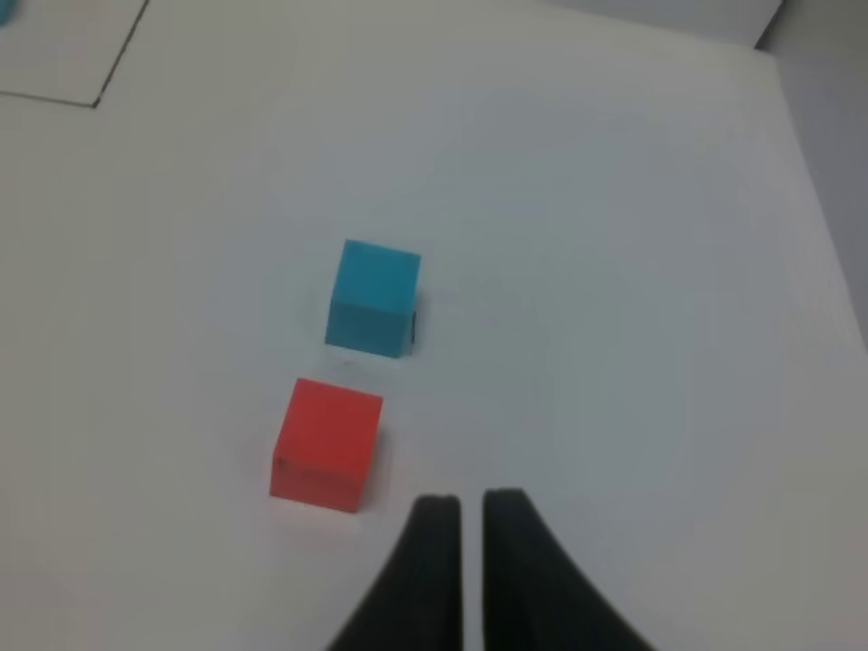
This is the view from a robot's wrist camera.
<question>how far forward must the claw go to be level with the blue cube
Report lengths in cm.</question>
<answer>29 centimeters</answer>
<question>Relative to the hand, does the blue cube fall on the left or right?</question>
<answer>left</answer>
